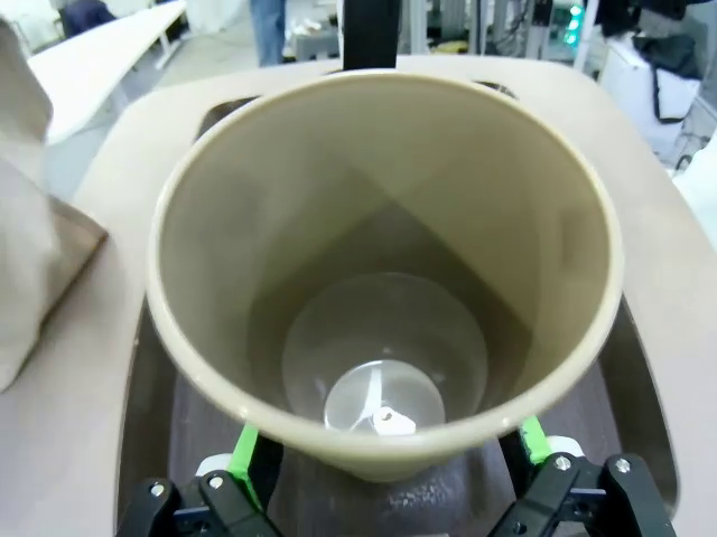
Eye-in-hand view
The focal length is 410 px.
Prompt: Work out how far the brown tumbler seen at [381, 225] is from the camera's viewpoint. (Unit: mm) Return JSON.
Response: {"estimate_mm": 129}

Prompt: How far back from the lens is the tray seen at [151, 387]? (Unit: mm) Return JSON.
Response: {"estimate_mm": 203}

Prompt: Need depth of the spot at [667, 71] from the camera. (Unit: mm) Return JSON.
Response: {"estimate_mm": 1300}

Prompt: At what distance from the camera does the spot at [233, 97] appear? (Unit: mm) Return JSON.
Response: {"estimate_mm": 406}

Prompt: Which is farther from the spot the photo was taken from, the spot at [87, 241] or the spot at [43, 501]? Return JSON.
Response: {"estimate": "spot at [87, 241]"}

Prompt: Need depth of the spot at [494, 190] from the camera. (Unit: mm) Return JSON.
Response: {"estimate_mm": 99}

